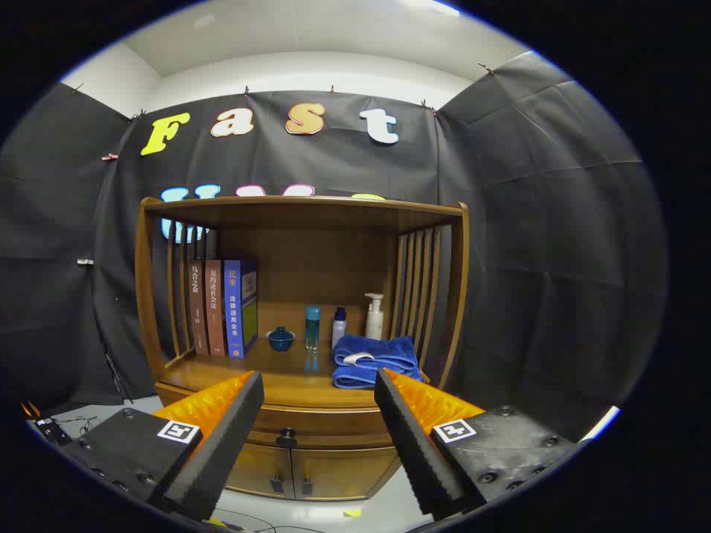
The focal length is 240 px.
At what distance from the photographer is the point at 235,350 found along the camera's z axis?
49.6cm

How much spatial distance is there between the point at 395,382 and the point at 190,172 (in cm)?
127.5

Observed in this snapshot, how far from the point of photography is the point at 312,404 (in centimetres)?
35.0

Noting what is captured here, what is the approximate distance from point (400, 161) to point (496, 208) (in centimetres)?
54.6

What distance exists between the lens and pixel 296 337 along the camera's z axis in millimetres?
674

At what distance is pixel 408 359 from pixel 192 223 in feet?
1.93

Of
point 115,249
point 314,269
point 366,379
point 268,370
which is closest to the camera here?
point 366,379

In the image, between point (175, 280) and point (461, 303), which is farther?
point (175, 280)

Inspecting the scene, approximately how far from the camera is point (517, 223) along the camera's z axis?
2.556 feet

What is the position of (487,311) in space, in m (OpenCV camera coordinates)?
(0.556, 0.202, 0.887)

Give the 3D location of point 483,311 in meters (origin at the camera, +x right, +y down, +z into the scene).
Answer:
(0.548, 0.207, 0.913)

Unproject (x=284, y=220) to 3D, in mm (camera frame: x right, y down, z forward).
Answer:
(-150, -115, 493)

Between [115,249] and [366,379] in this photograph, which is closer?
[366,379]

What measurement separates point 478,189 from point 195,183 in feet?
4.36

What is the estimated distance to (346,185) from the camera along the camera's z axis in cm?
104.2

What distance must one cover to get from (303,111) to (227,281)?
1.14 meters

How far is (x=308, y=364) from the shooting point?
0.51m

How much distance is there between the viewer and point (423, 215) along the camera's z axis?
0.39m

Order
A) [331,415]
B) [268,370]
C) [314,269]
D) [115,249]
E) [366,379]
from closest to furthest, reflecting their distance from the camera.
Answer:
1. [331,415]
2. [366,379]
3. [268,370]
4. [314,269]
5. [115,249]

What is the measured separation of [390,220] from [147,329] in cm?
52.1

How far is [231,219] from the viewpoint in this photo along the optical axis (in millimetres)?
468

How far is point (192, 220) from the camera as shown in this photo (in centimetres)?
42.6

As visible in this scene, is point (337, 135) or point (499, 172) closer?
point (499, 172)
